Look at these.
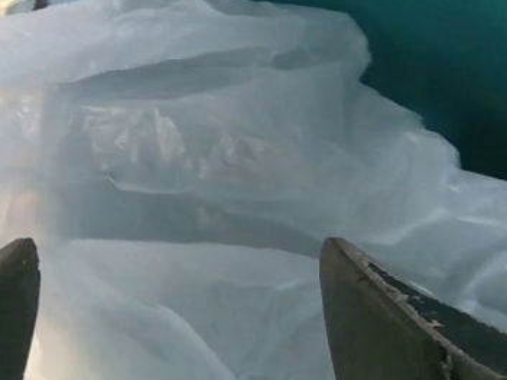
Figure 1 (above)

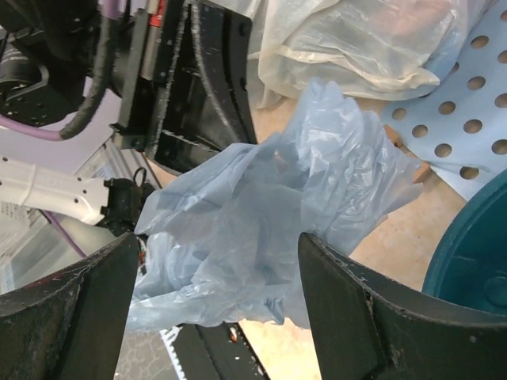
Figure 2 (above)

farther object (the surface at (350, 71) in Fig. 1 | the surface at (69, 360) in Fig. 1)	The surface at (350, 71) in Fig. 1.
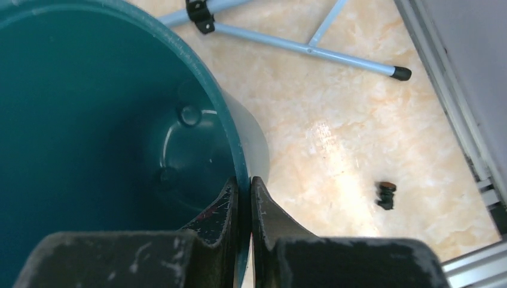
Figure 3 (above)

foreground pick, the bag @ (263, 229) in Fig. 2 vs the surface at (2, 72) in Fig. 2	The bag @ (263, 229) in Fig. 2.
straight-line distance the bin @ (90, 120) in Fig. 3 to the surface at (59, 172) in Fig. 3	55 millimeters.
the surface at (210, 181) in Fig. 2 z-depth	145 millimeters.
